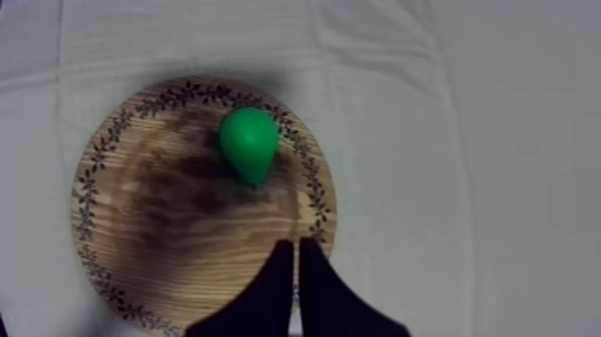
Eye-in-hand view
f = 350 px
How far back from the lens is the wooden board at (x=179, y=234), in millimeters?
359 mm
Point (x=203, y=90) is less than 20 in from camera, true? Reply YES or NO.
YES
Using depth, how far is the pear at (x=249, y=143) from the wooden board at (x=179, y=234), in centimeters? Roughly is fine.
13 cm
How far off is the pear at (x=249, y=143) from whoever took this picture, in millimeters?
340 mm
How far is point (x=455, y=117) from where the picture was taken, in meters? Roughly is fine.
0.50 m
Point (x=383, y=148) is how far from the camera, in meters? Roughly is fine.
0.46 m
